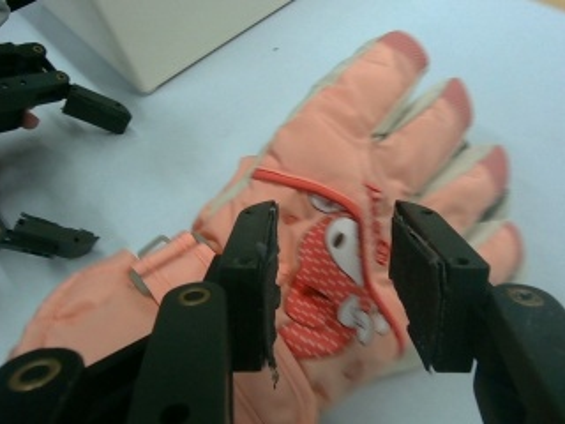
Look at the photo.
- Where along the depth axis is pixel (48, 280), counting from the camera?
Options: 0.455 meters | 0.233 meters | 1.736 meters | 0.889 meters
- 0.233 meters
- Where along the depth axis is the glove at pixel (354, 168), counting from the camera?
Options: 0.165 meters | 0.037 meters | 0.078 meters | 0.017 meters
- 0.165 meters
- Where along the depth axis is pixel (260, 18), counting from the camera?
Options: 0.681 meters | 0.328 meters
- 0.328 meters
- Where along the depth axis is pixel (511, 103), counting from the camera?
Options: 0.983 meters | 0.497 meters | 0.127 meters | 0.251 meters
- 0.251 meters
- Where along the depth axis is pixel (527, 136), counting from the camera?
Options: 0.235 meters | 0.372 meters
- 0.235 meters
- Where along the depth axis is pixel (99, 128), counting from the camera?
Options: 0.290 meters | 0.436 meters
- 0.290 meters
